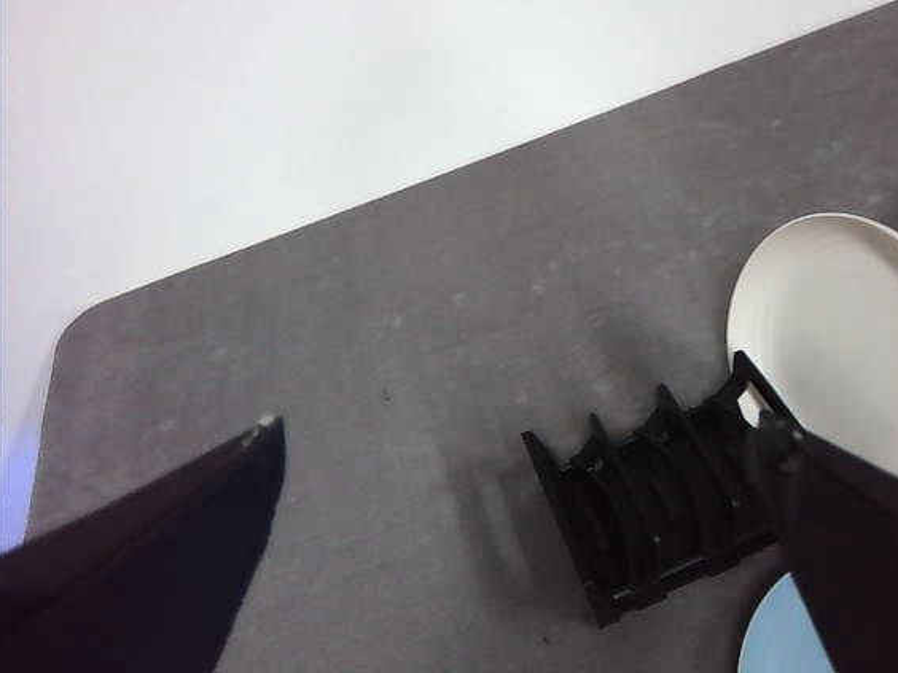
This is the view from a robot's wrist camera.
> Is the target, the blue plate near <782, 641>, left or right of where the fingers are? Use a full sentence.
For alignment with the blue plate near <782, 641>, the direction of travel is right.
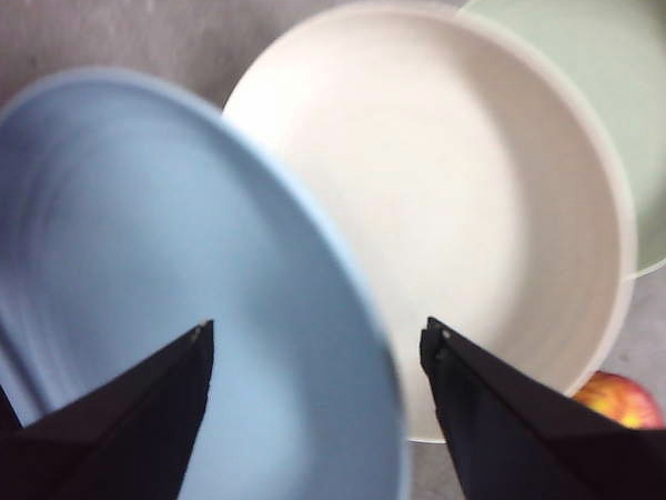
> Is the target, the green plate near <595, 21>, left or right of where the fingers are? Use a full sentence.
For alignment with the green plate near <595, 21>, the direction of travel is right.
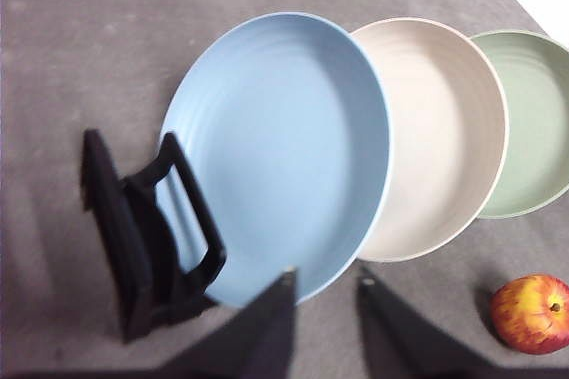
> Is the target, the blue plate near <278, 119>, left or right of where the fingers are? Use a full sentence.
For alignment with the blue plate near <278, 119>, the direction of travel is left.
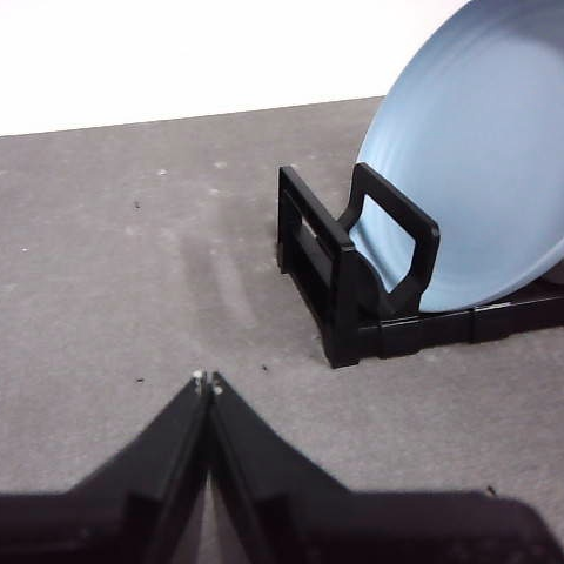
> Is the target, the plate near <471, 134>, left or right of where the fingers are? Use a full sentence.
For alignment with the plate near <471, 134>, the direction of travel is right.
